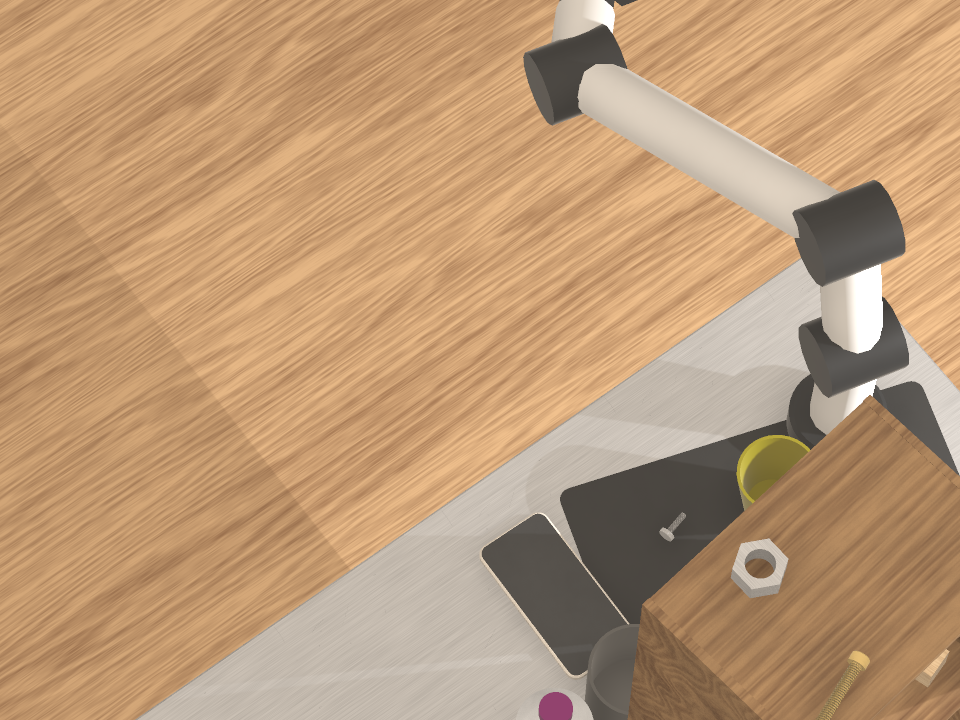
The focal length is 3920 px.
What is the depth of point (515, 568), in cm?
362.3
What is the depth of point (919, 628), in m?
3.026
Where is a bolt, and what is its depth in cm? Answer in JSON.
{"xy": [672, 527], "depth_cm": 363.9}
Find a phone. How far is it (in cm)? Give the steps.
Location: (552, 591)
Endpoints: (507, 530), (594, 645)
Apparent size = √((594 − 507)² + (645 − 530)²) = 144 px
True size ≈ 13.7 cm
Depth = focal length × true size ÷ apparent size = 3920 × 13.7 ÷ 144 = 372.9 cm
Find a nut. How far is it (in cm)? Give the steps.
Location: (761, 552)
Endpoints: (749, 597), (768, 539)
Apparent size = √((768 − 749)² + (597 − 539)²) = 61 px
True size ≈ 4.8 cm
Depth = focal length × true size ÷ apparent size = 3920 × 4.8 ÷ 61 = 308.5 cm
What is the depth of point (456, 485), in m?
4.313
